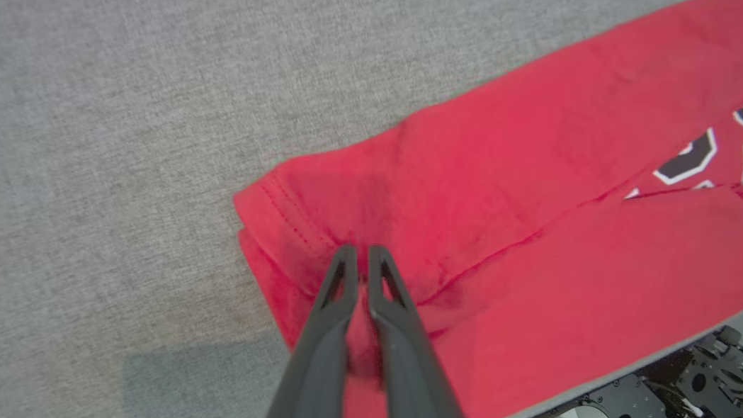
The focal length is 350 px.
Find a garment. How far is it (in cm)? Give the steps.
Position in the image: (565, 276)
Edge pixels: (519, 68), (637, 359)
Span in pixels = √((637 − 519)² + (359 − 68)²) = 314 px
Real span ≈ 13.6 cm
Depth = focal length × real span / span in pixels = 350 × 13.6 / 314 = 15.2 cm
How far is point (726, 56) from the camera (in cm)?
14.3
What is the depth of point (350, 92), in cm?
13.2
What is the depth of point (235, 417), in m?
0.138
